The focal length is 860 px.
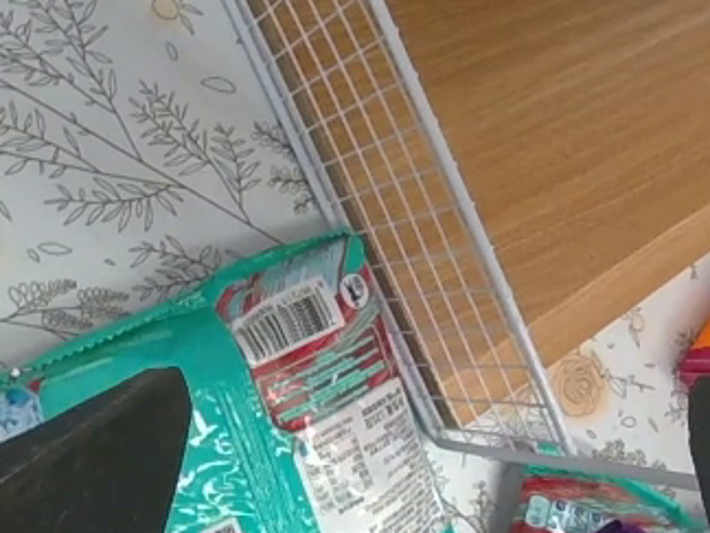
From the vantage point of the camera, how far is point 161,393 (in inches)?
5.54

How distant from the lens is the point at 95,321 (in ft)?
0.896

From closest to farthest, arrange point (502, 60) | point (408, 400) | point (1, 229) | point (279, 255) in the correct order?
point (1, 229)
point (279, 255)
point (408, 400)
point (502, 60)

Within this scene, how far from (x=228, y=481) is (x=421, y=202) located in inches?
4.71

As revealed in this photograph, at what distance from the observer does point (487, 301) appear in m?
0.319

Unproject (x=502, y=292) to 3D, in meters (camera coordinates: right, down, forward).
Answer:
(0.042, 0.007, 0.239)

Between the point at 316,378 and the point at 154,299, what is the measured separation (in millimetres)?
58

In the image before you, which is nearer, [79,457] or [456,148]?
[79,457]

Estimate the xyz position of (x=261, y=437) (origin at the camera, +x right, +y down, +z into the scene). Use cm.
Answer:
(-2.8, 5.2, 26.5)

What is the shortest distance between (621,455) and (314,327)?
6.58 inches

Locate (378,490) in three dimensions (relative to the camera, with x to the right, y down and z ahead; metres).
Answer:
(0.008, 0.074, 0.282)

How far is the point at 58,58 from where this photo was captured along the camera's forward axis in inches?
10.77

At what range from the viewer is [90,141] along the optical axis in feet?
0.906

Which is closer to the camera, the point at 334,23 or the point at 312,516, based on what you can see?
the point at 312,516

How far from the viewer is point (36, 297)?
0.874ft

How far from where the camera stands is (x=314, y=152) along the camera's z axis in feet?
0.984

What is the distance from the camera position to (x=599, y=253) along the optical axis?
0.348m

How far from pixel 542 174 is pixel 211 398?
15.9 cm

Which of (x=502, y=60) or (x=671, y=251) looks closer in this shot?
(x=502, y=60)

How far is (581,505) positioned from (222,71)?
0.206 metres

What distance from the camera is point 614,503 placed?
33.2cm

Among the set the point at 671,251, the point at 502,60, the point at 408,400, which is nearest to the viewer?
the point at 408,400

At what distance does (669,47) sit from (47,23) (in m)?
0.256
